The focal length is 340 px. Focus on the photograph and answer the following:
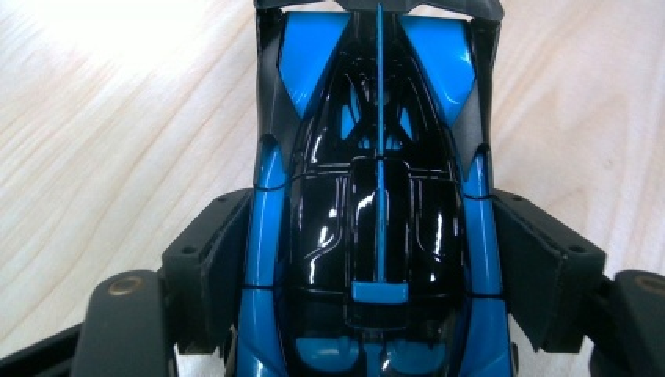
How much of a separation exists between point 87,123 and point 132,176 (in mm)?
28

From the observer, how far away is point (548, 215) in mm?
76

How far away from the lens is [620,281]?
2.33 inches

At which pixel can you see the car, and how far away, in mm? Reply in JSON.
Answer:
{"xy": [377, 156], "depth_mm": 79}

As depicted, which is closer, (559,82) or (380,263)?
(380,263)

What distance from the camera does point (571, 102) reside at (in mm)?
123

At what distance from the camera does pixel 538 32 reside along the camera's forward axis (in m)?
0.132

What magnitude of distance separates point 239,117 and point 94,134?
51mm

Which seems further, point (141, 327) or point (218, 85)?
point (218, 85)

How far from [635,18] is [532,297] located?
0.137 m

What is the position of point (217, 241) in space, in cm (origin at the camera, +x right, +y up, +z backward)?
(-2.3, -1.1, -6.9)

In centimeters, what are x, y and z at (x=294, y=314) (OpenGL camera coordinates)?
(-0.9, -2.8, -7.5)

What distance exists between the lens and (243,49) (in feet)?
0.424

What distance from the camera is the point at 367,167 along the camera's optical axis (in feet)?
0.257

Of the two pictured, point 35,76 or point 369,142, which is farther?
point 35,76

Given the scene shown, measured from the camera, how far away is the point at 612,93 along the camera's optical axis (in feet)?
0.408

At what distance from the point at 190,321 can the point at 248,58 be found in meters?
0.098

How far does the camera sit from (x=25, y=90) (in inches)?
4.85
